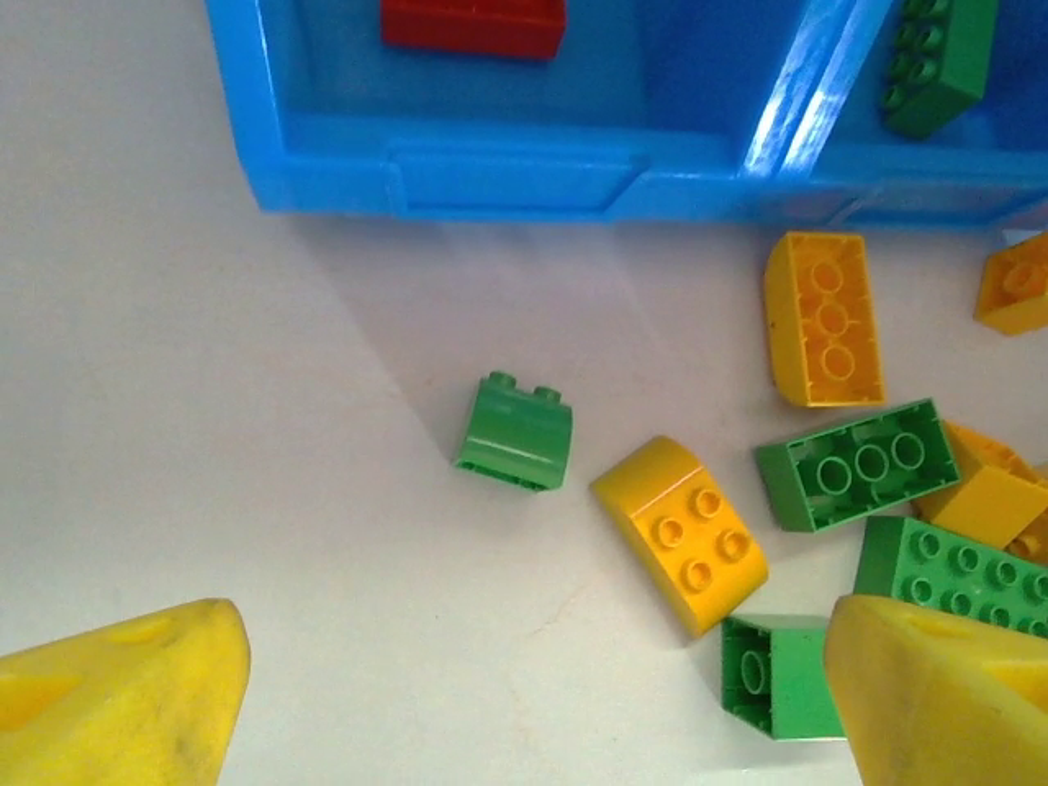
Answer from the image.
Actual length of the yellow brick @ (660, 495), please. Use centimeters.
6.0 cm.
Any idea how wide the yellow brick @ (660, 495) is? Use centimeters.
3.4 cm.
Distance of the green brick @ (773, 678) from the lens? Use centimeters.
19.2 cm.
